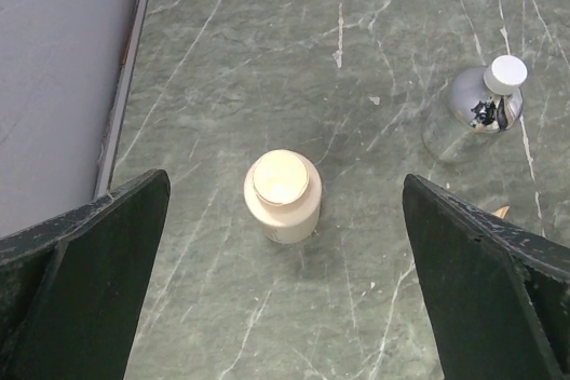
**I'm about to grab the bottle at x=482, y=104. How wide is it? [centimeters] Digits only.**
6.8

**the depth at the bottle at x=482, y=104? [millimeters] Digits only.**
394

